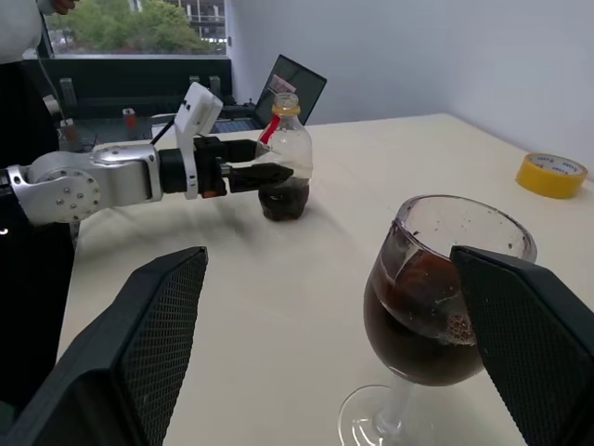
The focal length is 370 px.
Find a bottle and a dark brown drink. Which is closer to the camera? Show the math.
Bottle: pixel (285, 141), depth ≈ 44.2 cm
Dark brown drink: pixel (418, 322), depth ≈ 17.4 cm
Depths: 17.4 < 44.2
Closer: dark brown drink
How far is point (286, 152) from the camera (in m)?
0.45
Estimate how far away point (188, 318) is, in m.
0.09
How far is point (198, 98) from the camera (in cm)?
36.5
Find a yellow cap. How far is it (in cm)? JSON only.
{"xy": [549, 176], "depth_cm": 55.9}
